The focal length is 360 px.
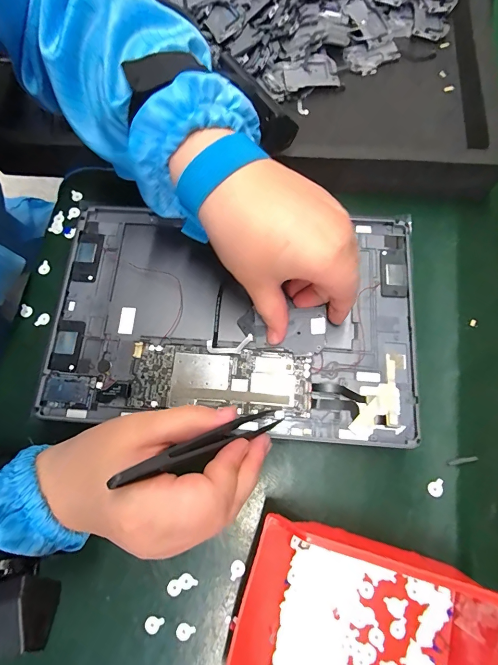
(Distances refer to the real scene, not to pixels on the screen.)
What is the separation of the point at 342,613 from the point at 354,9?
0.499 m

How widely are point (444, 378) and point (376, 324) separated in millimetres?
69

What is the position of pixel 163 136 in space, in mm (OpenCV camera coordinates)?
(-46, -105, 193)

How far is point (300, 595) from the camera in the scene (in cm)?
22.4

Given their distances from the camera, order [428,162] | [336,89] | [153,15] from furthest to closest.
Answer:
[336,89]
[428,162]
[153,15]

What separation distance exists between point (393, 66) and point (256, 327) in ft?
0.960

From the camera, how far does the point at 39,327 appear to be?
0.947 feet

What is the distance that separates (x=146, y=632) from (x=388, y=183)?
37.1cm

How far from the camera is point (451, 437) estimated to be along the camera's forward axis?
9.98 inches

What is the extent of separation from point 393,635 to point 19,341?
0.331 metres

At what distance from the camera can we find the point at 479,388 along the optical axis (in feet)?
0.860

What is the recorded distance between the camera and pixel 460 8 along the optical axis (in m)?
0.329

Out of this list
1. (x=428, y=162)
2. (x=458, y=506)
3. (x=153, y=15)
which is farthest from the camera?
(x=428, y=162)

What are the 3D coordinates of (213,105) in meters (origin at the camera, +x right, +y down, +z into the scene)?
(-0.019, -0.121, 0.191)

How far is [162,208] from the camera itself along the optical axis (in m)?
0.233

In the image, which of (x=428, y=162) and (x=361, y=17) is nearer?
(x=428, y=162)

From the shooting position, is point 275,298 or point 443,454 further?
point 443,454

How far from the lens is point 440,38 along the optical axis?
0.338m

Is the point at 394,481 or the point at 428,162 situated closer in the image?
the point at 394,481

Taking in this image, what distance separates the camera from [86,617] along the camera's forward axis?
22.9 centimetres

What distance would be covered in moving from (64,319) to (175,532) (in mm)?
176

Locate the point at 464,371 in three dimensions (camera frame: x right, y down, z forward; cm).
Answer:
(16.1, 2.9, 26.8)

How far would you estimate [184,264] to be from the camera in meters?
0.282
